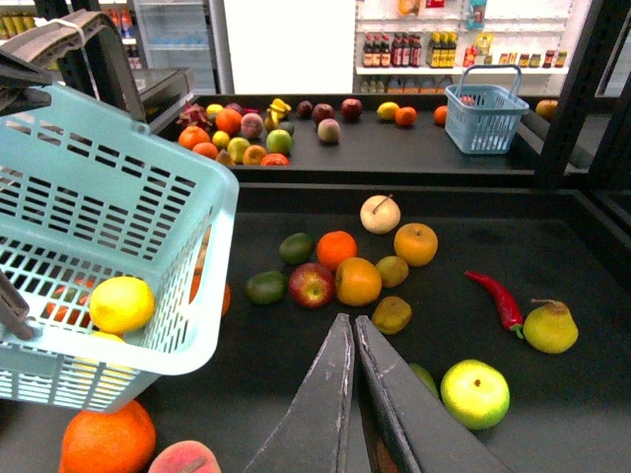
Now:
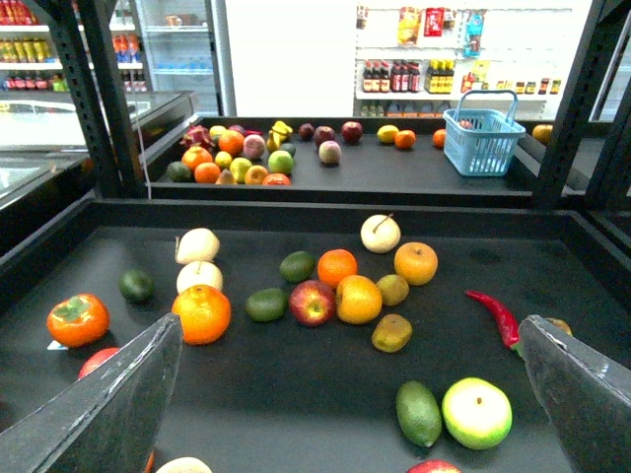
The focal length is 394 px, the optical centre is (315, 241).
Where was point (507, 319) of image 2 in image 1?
[506, 301]
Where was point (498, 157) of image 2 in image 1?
[500, 134]
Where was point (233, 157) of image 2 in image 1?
[230, 136]
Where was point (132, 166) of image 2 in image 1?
hidden
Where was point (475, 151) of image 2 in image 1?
[477, 128]
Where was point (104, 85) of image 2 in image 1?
[96, 64]
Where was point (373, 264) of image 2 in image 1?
[372, 245]
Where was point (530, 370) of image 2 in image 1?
on the gripper
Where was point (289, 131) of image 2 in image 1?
[287, 109]
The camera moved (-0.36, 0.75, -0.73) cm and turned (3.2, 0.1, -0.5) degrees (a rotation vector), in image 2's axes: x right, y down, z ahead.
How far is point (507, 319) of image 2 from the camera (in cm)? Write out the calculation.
Same point in image 1: (506, 301)
Lens distortion: small
Corrected for the turn = (506, 301) rotated by (-3.2, -0.1, 0.5) degrees = (506, 325)
Shift in y = 325 − 319 = 6 px, too small to triangulate
Depth by eye ≈ 69.1 cm
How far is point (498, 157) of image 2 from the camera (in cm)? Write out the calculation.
Same point in image 1: (500, 134)
Lens distortion: small
Corrected for the turn = (500, 134) rotated by (-3.2, -0.1, 0.5) degrees = (498, 159)
Shift in y = 159 − 157 = 2 px, too small to triangulate
Depth by eye ≈ 137.3 cm
